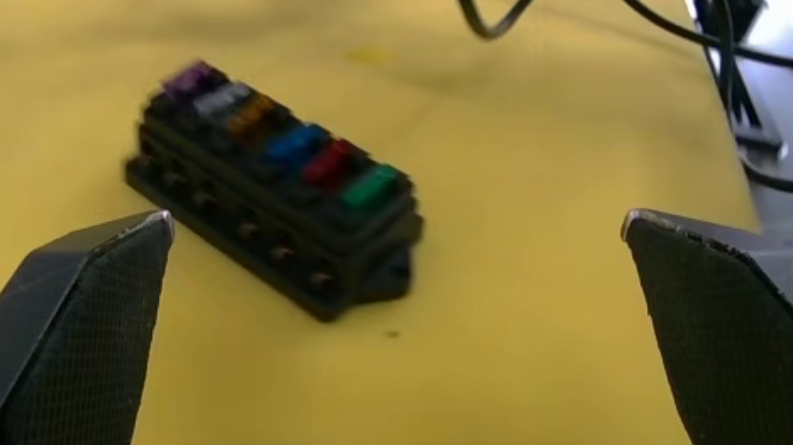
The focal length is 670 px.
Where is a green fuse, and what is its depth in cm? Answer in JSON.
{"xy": [371, 188], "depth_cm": 19.5}
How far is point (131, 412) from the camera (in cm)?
8.4
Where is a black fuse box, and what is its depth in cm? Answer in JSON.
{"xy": [280, 193], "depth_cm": 19.4}
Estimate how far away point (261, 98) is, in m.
0.22
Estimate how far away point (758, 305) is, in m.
0.07
